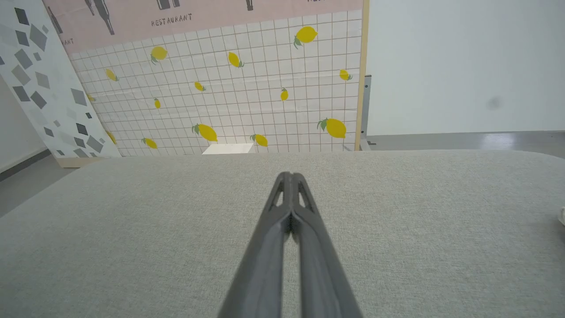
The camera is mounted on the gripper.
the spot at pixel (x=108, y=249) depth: 26.6 centimeters
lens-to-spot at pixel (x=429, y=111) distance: 97.8 centimeters
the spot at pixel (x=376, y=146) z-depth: 105.7 centimeters
